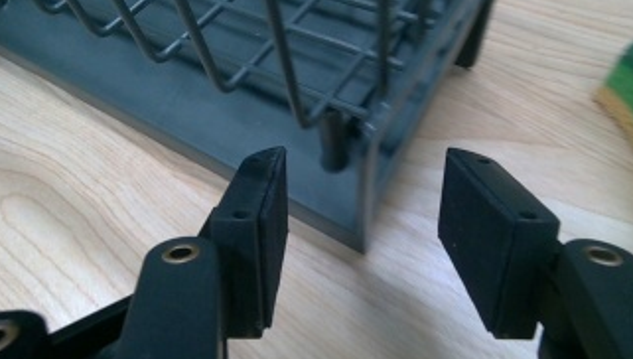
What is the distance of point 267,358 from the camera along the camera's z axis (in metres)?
0.129

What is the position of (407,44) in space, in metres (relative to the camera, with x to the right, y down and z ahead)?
(0.028, -0.042, 0.132)

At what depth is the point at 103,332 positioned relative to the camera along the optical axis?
6.6 cm

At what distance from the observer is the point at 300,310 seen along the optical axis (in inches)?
5.32

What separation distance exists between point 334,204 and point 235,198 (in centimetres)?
4.6

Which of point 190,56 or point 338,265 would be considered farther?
point 190,56

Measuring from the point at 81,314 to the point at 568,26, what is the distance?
221 millimetres

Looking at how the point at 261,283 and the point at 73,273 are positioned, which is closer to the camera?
the point at 261,283

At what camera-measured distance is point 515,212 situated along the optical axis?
0.073 meters

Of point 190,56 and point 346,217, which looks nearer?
point 346,217

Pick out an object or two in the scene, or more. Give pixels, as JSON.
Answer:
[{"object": "rack", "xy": [357, 176]}]

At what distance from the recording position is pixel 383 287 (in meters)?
0.136

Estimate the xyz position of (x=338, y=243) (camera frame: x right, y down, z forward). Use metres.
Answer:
(0.007, 0.021, 0.144)

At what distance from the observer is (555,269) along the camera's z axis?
6.9 cm

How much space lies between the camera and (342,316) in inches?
5.23

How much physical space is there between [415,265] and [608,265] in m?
0.076

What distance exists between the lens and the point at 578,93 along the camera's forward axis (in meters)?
0.164

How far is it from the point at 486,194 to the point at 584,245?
1.9cm
